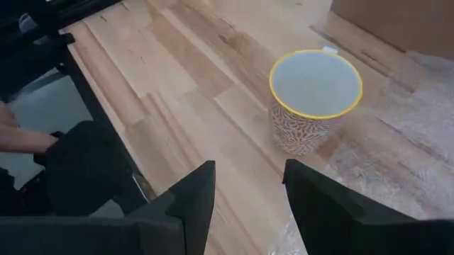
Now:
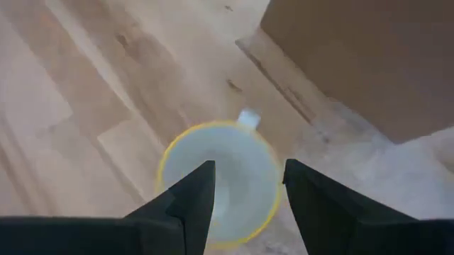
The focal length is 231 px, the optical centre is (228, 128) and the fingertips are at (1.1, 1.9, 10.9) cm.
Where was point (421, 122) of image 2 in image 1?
out of view
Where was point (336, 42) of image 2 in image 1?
out of view
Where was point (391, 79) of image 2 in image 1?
out of view
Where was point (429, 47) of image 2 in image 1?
out of view
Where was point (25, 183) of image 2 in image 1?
[173, 127]
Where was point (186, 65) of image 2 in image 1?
[271, 47]
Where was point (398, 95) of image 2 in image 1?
out of view
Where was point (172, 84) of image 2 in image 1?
[262, 61]
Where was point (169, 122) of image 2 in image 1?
[262, 86]
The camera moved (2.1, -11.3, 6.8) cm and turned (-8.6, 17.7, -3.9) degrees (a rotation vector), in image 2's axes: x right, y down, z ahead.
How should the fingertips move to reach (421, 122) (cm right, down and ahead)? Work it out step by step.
Same point in image 1: out of view, so can't triangulate
Depth ≈ 26.1 cm
Right of the camera ≈ 22.1 cm
Down from the camera ≈ -0.7 cm
Offset = (right, down, depth) - fingertips = (22.1, -0.7, 26.1) - (1.1, 1.9, 10.9) = (21.0, -2.6, 15.2) cm
Would the fingertips close on that exact spot? no
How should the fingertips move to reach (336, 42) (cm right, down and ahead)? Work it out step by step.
Same point in image 1: out of view, so can't triangulate
Depth ≈ 28.5 cm
Right of the camera = (x - centre x) · depth / focal length = (336 - 228) · 28.5 / 231 = 13.3 cm
Down from the camera = (y - centre y) · depth / focal length = (42 - 128) · 28.5 / 231 = -10.6 cm
Offset = (right, down, depth) - fingertips = (13.3, -10.6, 28.5) - (1.1, 1.9, 10.9) = (12.2, -12.5, 17.6) cm
Would the fingertips close on that exact spot? no
